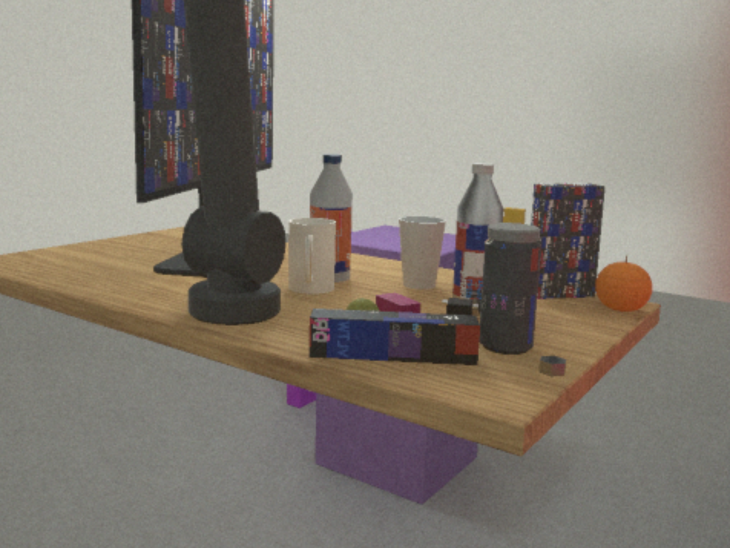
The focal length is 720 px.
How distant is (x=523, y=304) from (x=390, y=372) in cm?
17.3

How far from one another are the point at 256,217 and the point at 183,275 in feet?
1.014

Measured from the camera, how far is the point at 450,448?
240.6 centimetres

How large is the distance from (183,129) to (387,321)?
1.499 ft

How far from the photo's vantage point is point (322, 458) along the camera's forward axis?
249.2 cm

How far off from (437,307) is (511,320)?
208mm

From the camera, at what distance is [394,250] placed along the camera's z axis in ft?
7.179

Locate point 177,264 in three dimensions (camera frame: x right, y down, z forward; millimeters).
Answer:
(-311, -16, 1174)

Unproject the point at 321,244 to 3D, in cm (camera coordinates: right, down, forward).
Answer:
(-6.5, -4.4, 104.8)

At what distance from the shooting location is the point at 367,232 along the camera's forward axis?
2.483 meters

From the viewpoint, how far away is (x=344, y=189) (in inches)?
43.85

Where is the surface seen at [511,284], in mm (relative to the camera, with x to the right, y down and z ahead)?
(161, 11, 805)

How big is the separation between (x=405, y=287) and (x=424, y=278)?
3.3 cm

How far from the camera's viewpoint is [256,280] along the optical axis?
0.901 meters

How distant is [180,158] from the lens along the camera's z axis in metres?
1.019

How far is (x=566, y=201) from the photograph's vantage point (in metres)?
1.054

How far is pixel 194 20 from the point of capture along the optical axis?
0.810 metres
